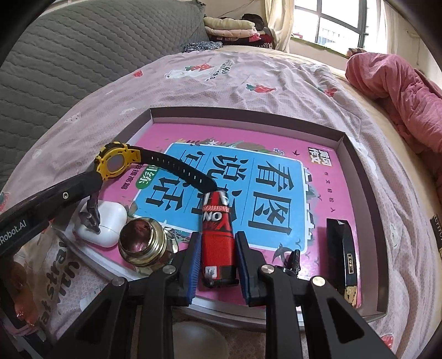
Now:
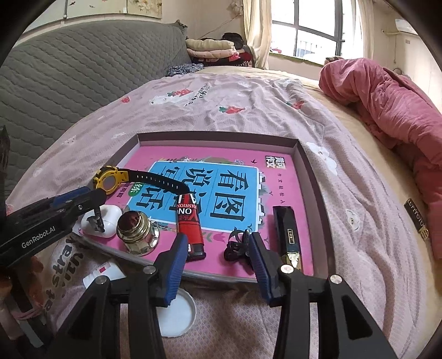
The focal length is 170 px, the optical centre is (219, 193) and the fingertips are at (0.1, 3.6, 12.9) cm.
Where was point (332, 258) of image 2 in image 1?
[385, 288]
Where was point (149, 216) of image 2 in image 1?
[163, 222]
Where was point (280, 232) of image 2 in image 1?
[338, 256]
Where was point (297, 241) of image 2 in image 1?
[355, 270]
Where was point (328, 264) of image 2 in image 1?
[379, 295]
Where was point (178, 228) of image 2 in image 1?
[203, 240]
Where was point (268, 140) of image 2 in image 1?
[309, 128]
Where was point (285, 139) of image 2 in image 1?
[330, 130]
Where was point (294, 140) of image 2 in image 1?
[340, 133]
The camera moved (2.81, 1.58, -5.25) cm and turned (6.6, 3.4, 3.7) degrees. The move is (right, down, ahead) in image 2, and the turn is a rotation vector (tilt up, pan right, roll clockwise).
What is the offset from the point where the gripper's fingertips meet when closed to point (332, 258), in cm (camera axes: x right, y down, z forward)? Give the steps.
Same point in image 1: (385, 288)
Lens distortion: too large to triangulate
Estimated depth ≈ 11.5 cm
Right of the camera ≈ 9.7 cm
Down from the camera ≈ 5.7 cm
Offset = (right, down, depth) − fingertips = (9.7, 5.7, 11.5) − (0.1, 3.6, 12.9) = (9.6, 2.1, -1.4) cm
Between the fingers? no
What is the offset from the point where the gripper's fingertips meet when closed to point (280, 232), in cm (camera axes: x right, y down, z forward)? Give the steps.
Same point in image 1: (338, 256)
Lens distortion: too large to triangulate
Estimated depth ≈ 14.9 cm
Right of the camera ≈ 5.7 cm
Down from the camera ≈ 3.6 cm
Offset = (right, down, depth) − fingertips = (5.7, 3.6, 14.9) − (0.1, 3.6, 12.9) = (5.6, 0.0, 2.0) cm
Between the fingers? no
